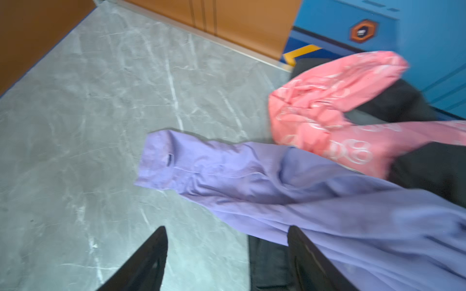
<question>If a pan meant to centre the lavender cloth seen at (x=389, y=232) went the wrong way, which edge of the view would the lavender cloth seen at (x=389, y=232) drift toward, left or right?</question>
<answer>right</answer>
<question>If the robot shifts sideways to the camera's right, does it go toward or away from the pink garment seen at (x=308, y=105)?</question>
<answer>toward</answer>
